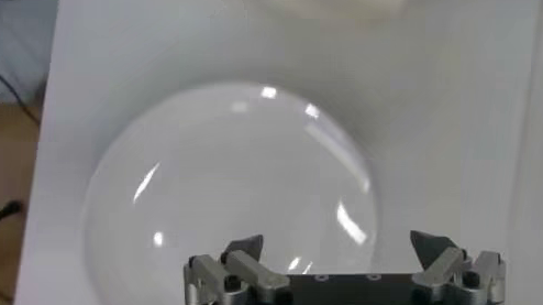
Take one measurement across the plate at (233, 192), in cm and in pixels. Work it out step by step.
Physical size ≈ 30.5 cm
Edges: (89, 265), (353, 145)
Size in pixels = √((353 − 89)² + (265 − 145)²) = 290 px
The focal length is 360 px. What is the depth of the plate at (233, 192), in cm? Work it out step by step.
Distance from the camera = focal length × physical size ÷ size in pixels = 360 × 30.5 ÷ 290 = 37.9 cm
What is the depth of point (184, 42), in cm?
39.4
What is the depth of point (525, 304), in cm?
49.1
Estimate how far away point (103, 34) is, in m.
0.373
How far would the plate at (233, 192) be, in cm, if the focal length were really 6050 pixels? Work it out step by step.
Distance from the camera = focal length × physical size ÷ size in pixels = 6050 × 30.5 ÷ 290 = 636.3 cm
